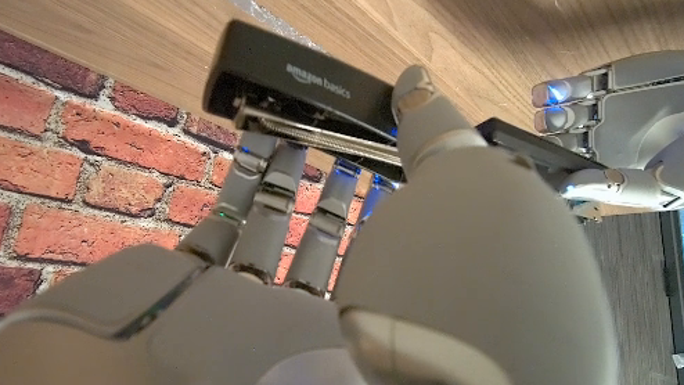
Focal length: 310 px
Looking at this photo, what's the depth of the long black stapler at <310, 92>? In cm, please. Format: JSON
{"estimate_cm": 12.1}

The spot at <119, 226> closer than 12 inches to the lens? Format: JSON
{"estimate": false}

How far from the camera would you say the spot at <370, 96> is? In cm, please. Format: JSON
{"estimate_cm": 12.7}

